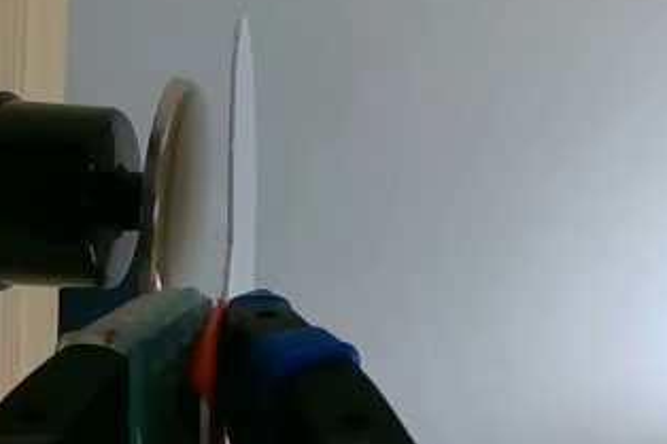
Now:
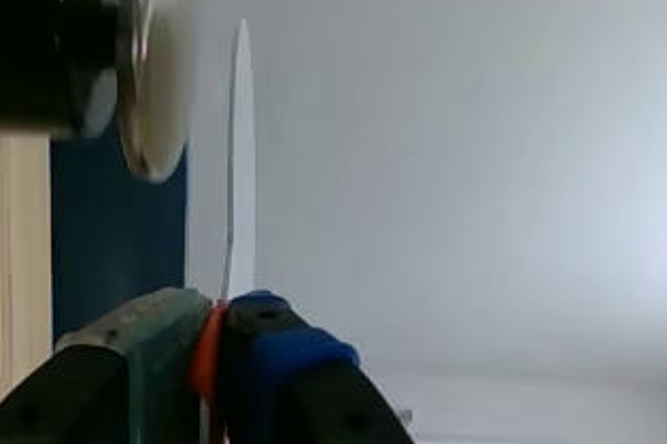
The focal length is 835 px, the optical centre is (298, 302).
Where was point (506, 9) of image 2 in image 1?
[495, 136]
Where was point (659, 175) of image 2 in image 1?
[651, 290]
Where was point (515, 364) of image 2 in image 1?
out of view
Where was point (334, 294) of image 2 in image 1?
hidden
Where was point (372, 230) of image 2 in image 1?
[371, 346]
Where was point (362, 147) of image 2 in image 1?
[359, 266]
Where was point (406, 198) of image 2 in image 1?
[404, 315]
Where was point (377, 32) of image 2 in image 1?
[372, 158]
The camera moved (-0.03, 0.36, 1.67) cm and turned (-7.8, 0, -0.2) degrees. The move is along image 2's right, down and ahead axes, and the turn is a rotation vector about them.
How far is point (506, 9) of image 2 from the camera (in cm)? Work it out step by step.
In image 1: (495, 136)
Lens distortion: small
Corrected for the turn = (495, 136) rotated by (7.8, 0, 0.2) degrees = (503, 14)
Shift in y = 14 - 9 = 5 px, too small to triangulate
Estimated depth ≈ 123.8 cm
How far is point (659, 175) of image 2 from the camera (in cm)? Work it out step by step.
In image 1: (651, 290)
Lens distortion: small
Corrected for the turn = (651, 290) rotated by (7.8, 0, 0.2) degrees = (655, 177)
Shift in x = 655 - 659 = -4 px, too small to triangulate
Estimated depth ≈ 158.3 cm
